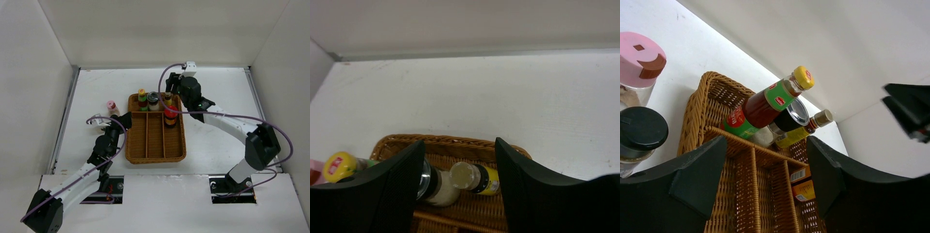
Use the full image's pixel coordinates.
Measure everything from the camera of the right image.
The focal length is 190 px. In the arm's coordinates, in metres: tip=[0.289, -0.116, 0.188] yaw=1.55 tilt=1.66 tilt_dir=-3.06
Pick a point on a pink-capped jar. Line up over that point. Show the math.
Pink-capped jar: pixel (639, 63)
Spot straight below the gripper: (667, 203)
Offset right in the image ≈ -0.107 m
Offset up in the image ≈ 0.070 m
Image right, in the arm's axes = (cos(yaw), sin(yaw)) = (cos(1.55), sin(1.55)) = (0.021, 1.000)
Image up, in the arm's axes = (-sin(yaw), cos(yaw)) = (-1.000, 0.021)
Move = offset right · image right + offset up · image up = -0.107 · (0.021, 1.000) + 0.070 · (-1.000, 0.021) = (-0.072, -0.106) m
New position = tip + move = (0.289, -0.116) + (-0.072, -0.106) = (0.217, -0.222) m
Distance to move = √((-0.072)² + (-0.106)²) = 0.128 m
Lined up before the move (within 0.02 m)? 0.128 ≥ 0.02, so no
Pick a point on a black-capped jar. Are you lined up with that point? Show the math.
Black-capped jar: pixel (639, 133)
Spot straight below the gripper: (667, 203)
Offset right in the image ≈ -0.072 m
Offset up in the image ≈ 0.005 m
Image right, in the arm's axes = (cos(yaw), sin(yaw)) = (cos(1.55), sin(1.55)) = (0.021, 1.000)
Image up, in the arm's axes = (-sin(yaw), cos(yaw)) = (-1.000, 0.021)
Move = offset right · image right + offset up · image up = -0.072 · (0.021, 1.000) + 0.005 · (-1.000, 0.021) = (-0.007, -0.072) m
New position = tip + move = (0.289, -0.116) + (-0.007, -0.072) = (0.282, -0.188) m
Distance to move = √((-0.007)² + (-0.072)²) = 0.072 m
Lined up (within 0.02 m)? 0.072 ≥ 0.02, so no
